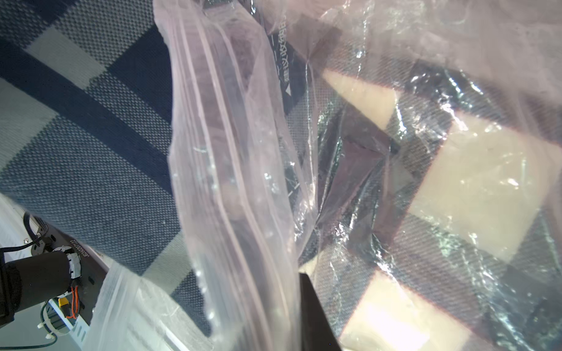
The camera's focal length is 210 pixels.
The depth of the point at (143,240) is 145mm.
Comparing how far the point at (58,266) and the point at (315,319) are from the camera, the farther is the point at (58,266).
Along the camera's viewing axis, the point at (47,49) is 109mm out.
